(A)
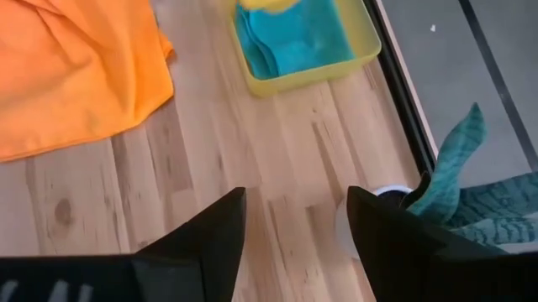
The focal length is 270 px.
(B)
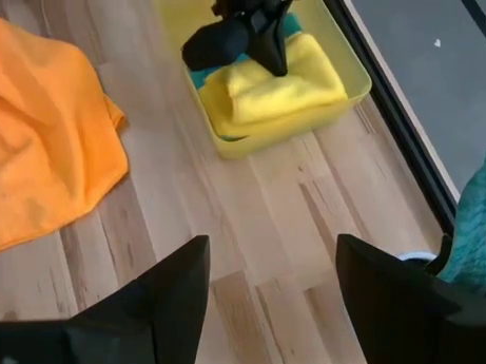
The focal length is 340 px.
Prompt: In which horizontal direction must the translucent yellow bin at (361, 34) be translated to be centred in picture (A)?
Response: left

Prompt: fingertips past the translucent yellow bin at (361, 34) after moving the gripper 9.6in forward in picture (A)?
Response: no

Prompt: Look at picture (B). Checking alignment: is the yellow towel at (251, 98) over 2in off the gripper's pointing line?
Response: no

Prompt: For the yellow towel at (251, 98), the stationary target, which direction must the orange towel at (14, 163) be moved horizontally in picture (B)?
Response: right

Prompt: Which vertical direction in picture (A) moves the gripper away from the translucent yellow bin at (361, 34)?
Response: down

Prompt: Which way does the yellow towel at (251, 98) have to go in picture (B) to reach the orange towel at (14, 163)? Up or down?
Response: down

